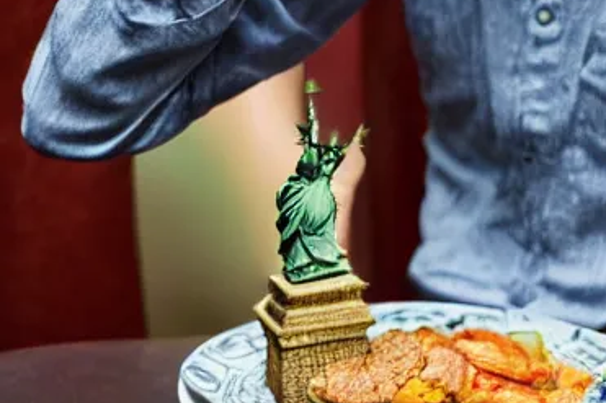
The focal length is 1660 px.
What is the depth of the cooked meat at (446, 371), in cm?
103.1
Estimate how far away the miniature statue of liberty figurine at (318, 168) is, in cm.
108.1
